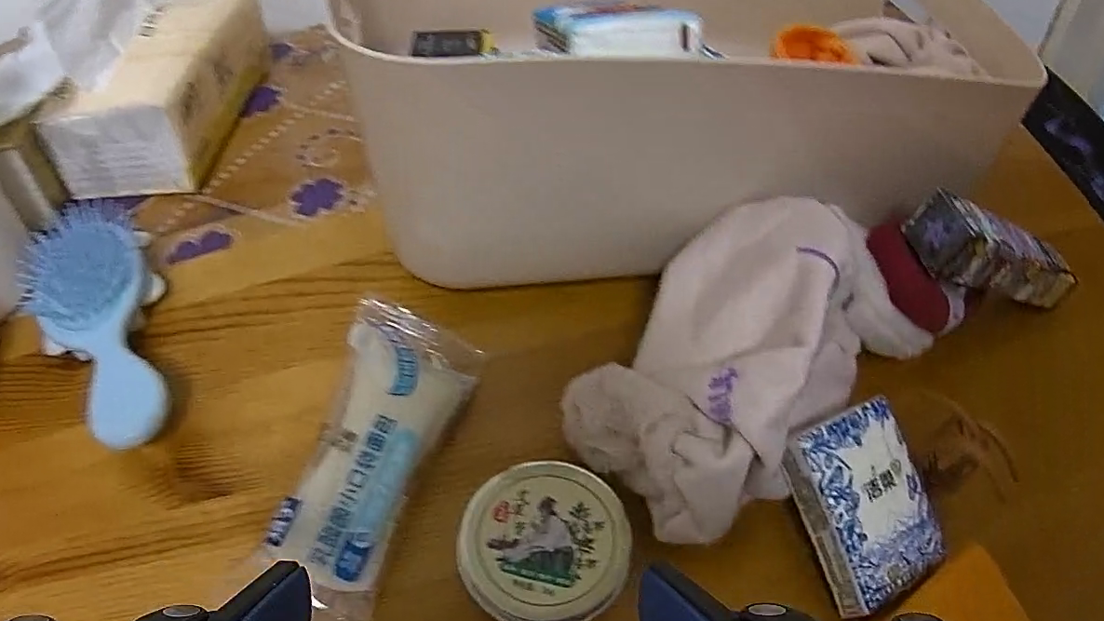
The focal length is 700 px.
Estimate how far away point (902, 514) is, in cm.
19.8
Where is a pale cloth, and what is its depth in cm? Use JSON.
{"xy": [740, 358], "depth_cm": 18.2}
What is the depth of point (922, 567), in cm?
19.3
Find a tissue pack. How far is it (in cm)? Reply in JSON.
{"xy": [154, 88], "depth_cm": 27.2}
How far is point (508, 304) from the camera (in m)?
0.279
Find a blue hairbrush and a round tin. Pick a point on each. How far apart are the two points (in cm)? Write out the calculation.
Blue hairbrush: at (98, 321), depth ~ 25.9 cm
Round tin: at (545, 545), depth ~ 20.7 cm
Difference in the image plane ~ 19.4 cm
Depth difference = 25.9 - 20.7 = 5.2 cm
Straight-line distance = sqrt(difference in the image plane**2 + depth difference**2) = sqrt(19.4**2 + 5.2**2) = 20.1 cm
